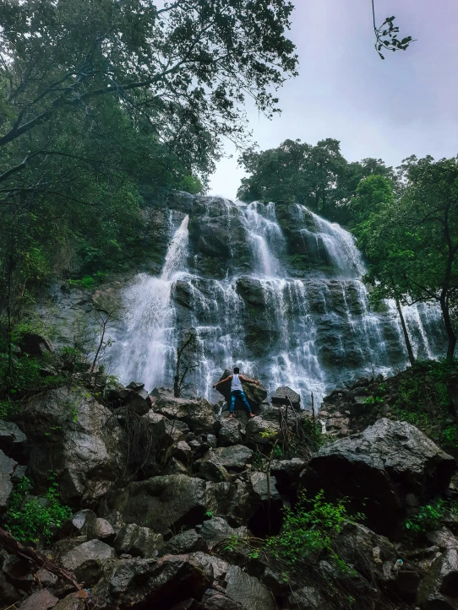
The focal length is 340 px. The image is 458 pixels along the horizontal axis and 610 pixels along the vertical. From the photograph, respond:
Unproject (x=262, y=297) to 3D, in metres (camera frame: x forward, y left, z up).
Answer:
(19.03, -1.86, 0.42)

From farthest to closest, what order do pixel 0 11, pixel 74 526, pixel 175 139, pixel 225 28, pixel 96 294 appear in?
pixel 96 294
pixel 175 139
pixel 225 28
pixel 0 11
pixel 74 526

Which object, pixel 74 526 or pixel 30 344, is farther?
pixel 30 344

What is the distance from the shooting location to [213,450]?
6.40 meters

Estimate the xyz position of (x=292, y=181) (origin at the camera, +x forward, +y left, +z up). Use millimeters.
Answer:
(34094, -6367, 12315)

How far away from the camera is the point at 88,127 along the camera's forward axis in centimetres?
852

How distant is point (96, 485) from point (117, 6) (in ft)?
29.6

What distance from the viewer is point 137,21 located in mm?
7016

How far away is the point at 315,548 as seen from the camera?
3.36 meters

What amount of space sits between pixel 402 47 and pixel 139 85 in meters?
5.81

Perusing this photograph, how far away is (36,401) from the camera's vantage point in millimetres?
5226

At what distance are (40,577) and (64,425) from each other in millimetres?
2247

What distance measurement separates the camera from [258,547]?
3621 millimetres

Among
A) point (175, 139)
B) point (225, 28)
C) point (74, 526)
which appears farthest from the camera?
point (175, 139)

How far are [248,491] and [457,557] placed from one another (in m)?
2.45

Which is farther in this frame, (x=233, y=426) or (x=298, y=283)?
(x=298, y=283)

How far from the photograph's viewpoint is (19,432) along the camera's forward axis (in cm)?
464

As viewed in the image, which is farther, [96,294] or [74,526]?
[96,294]

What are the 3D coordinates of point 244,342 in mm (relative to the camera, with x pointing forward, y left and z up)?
(17422, -797, -1939)

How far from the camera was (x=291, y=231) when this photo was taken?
2542 cm

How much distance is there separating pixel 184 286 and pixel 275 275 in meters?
6.97

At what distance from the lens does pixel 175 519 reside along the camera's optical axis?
4160 mm

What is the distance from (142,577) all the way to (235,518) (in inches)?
81.4
